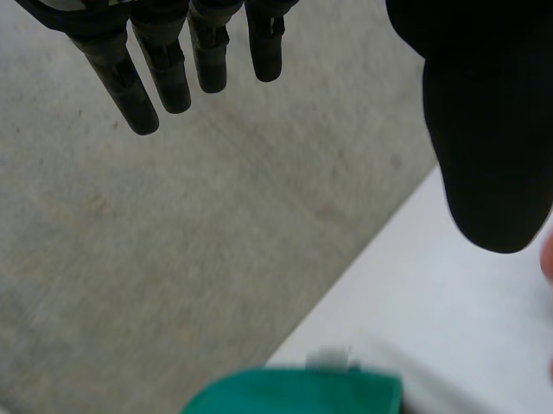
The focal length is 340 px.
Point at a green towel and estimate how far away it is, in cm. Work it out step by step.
Pixel: (256, 392)
Opposite edges: (201, 391), (401, 391)
Apparent size = 401 - 201 = 200 px
Real size ≈ 19.5 cm
Distance from the camera = focal length × real size / apparent size = 340 × 19.5 / 200 = 33.1 cm
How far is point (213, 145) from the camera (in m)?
0.624
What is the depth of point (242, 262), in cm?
62.5
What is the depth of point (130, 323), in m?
0.578
